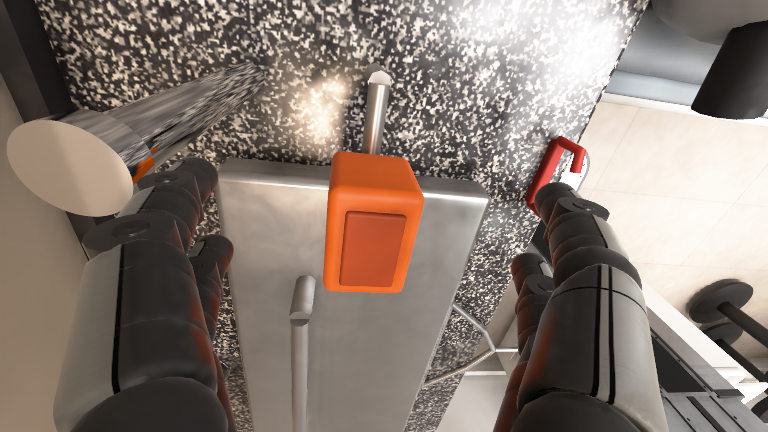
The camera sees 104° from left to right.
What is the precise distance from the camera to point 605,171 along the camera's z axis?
1494 mm

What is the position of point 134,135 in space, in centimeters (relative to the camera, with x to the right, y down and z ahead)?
(-9.3, -3.0, 11.3)

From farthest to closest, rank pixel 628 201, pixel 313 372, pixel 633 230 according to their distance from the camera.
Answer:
pixel 633 230 > pixel 628 201 > pixel 313 372

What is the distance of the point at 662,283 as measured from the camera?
2.01 m

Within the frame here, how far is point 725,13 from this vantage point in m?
0.28

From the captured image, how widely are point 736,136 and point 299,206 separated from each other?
215.6cm

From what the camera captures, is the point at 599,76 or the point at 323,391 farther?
the point at 323,391

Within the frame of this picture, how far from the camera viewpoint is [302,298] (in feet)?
1.19

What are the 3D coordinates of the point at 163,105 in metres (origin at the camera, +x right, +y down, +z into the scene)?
(-0.105, -0.053, 0.144)

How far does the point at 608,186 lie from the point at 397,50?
1.67m

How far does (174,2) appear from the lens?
27.4 cm

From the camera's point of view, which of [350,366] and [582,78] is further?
[350,366]

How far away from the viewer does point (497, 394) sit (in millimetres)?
2114

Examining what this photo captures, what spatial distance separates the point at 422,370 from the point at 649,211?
71.23 inches

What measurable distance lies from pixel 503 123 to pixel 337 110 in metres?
0.20

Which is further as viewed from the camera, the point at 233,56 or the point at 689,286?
the point at 689,286

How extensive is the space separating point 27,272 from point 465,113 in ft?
1.59

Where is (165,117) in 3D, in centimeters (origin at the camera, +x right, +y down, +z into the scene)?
(-10.1, -4.6, 14.0)

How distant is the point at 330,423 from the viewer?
612 mm

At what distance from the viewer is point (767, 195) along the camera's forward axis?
1686 mm

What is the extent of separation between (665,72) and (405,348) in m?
0.57

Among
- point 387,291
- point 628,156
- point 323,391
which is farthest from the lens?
point 628,156

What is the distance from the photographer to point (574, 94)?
35.5 cm
